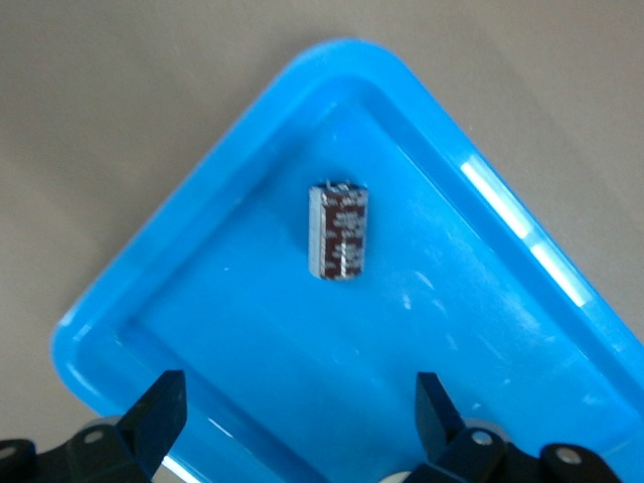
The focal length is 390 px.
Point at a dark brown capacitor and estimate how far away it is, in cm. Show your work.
Location: (338, 231)
Edges: (309, 230), (365, 232)
Apparent size = √((365 − 309)² + (232 − 230)²) = 56 px
Actual size ≈ 2.8 cm
Distance from the camera = focal length × actual size / apparent size = 390 × 2.8 / 56 = 19.5 cm
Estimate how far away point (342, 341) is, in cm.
24.4
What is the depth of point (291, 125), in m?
0.18
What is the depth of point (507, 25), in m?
0.18
